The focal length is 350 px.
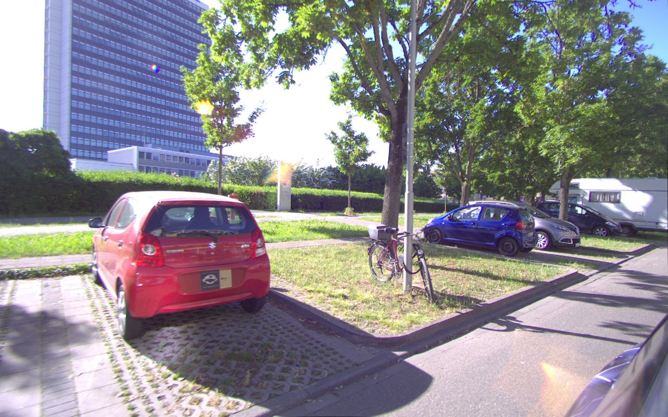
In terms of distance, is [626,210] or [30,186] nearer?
[30,186]

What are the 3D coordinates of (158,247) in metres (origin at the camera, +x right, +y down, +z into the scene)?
(-1.71, 0.42, 3.44)

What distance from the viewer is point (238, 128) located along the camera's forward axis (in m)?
15.3

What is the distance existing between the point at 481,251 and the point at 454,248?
28.1 inches

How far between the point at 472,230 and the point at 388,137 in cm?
1218

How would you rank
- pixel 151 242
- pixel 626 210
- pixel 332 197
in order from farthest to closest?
pixel 332 197
pixel 626 210
pixel 151 242

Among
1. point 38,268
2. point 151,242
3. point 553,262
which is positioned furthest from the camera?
point 553,262

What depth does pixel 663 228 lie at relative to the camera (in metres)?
16.8

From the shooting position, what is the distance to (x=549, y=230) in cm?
1140

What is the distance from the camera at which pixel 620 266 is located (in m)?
8.95

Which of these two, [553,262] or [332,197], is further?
[332,197]

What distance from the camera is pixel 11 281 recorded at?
514cm

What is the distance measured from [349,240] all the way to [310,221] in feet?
17.0

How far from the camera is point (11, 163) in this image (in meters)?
12.5

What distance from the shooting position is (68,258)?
624 cm

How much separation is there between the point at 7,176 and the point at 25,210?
132cm

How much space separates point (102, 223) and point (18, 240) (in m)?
3.77

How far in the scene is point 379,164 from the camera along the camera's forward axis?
67.5m

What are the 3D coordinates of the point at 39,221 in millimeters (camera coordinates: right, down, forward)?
(-8641, 485, 10304)

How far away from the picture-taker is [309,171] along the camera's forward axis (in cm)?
5281

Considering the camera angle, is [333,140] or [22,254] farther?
[333,140]

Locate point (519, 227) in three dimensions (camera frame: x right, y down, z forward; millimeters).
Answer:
(5410, 619, 9851)

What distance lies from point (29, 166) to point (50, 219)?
3.36 metres
